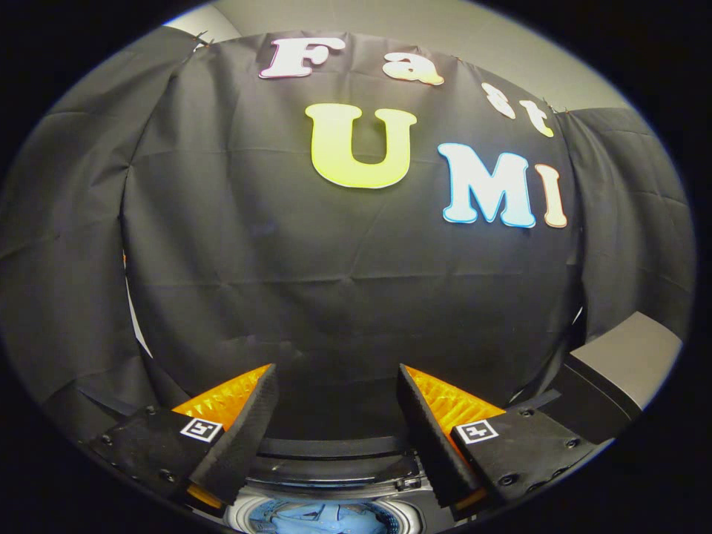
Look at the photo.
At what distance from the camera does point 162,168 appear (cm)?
41.0 centimetres
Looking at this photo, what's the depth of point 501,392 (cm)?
80.7 centimetres
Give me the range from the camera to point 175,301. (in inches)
18.3 inches
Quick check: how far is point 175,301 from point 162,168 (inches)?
15.4 inches
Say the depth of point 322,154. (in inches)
22.8 inches
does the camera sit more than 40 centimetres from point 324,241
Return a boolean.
True
